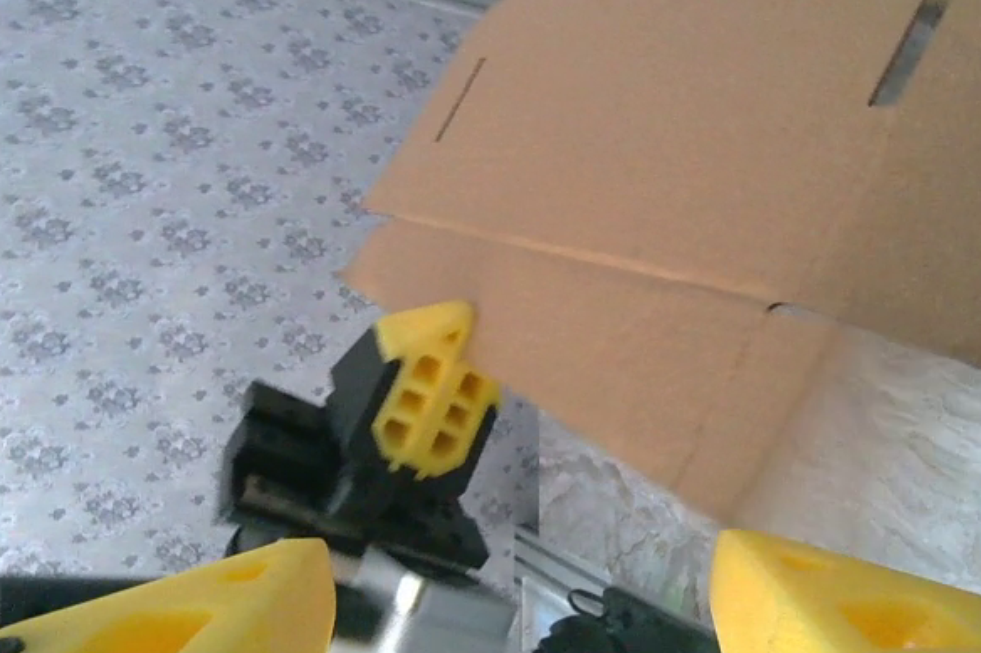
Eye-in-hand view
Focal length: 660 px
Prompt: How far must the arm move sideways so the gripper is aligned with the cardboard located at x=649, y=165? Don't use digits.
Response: Right by four centimetres.

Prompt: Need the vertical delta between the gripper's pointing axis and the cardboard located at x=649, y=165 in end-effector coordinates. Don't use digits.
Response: Up by three centimetres.

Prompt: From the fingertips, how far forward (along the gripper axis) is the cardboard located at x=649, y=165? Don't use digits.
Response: Fourteen centimetres.

